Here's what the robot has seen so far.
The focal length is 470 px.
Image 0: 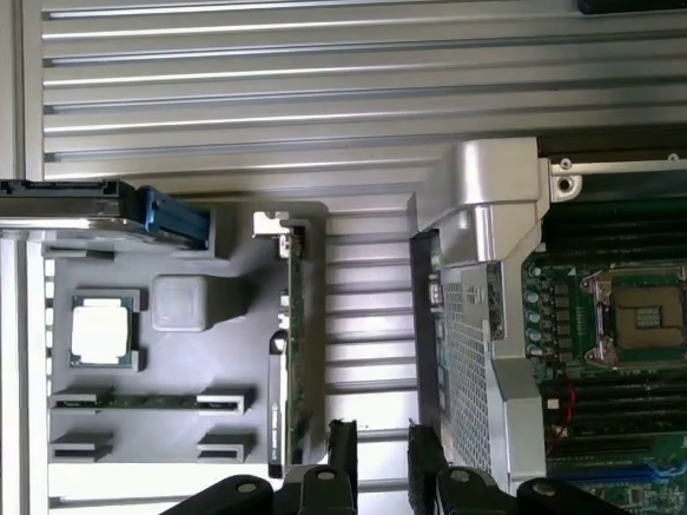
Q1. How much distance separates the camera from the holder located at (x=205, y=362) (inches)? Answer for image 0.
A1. Approx. 14.5 inches

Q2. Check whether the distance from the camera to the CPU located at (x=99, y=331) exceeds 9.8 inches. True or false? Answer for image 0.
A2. True

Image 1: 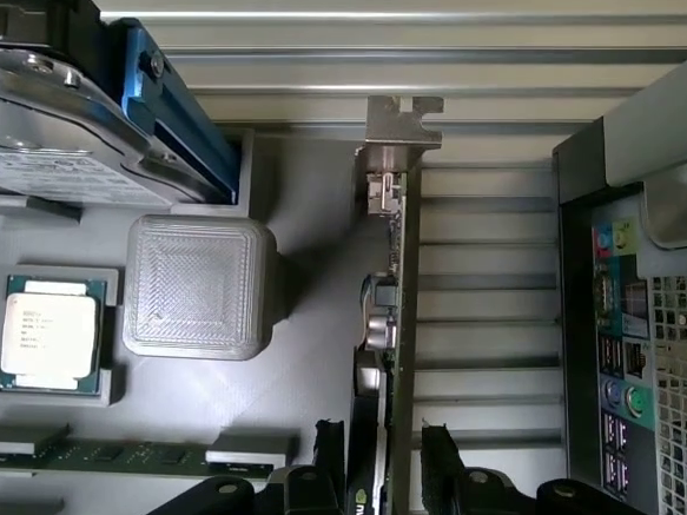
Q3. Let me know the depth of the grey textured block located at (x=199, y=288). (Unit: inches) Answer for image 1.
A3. Approx. 3.6 inches

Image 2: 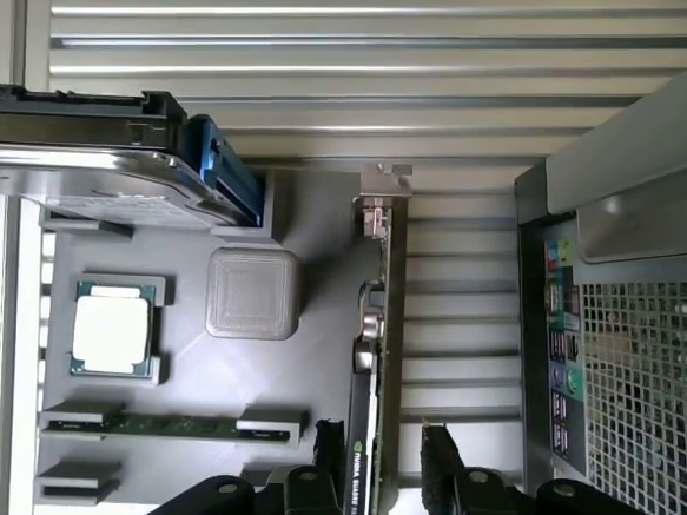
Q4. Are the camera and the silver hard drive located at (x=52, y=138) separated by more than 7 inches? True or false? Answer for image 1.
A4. False

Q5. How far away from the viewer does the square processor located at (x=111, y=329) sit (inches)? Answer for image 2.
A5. Approx. 10.6 inches

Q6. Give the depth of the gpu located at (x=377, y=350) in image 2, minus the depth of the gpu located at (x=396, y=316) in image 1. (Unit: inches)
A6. 2.2 inches

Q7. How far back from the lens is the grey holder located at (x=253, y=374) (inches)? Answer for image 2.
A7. Approx. 11.1 inches

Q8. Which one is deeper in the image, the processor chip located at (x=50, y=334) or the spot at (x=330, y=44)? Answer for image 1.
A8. The spot at (x=330, y=44)

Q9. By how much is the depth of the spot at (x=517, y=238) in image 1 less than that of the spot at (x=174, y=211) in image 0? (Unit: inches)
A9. 1.6 inches

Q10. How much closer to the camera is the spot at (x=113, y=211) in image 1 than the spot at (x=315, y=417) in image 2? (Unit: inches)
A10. 2.0 inches

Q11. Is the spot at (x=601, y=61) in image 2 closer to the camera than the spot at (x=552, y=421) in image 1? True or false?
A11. False

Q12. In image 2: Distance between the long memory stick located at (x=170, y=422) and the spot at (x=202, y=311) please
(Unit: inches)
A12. Approx. 2.6 inches

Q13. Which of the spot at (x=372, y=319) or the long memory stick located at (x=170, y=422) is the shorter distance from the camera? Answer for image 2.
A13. The spot at (x=372, y=319)

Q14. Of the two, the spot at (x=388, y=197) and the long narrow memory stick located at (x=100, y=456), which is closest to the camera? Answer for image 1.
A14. The spot at (x=388, y=197)

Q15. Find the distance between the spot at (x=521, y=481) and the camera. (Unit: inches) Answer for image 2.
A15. Approx. 11.1 inches

